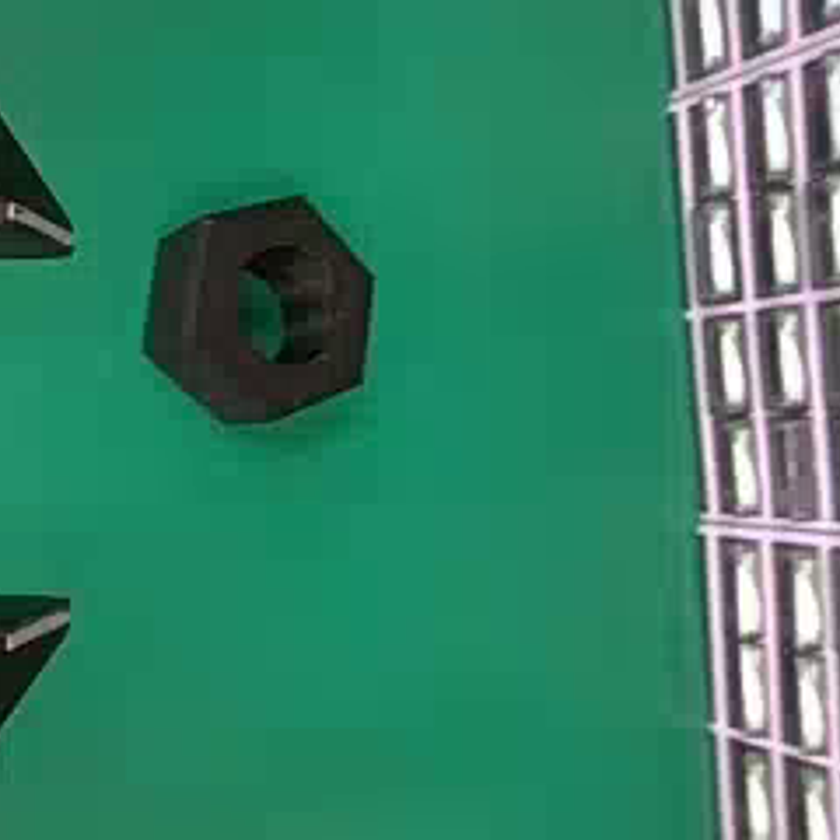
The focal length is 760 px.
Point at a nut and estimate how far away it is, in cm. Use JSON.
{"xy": [229, 316], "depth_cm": 29.8}
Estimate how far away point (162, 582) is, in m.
0.329
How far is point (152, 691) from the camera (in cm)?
32.4
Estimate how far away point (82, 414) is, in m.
0.311
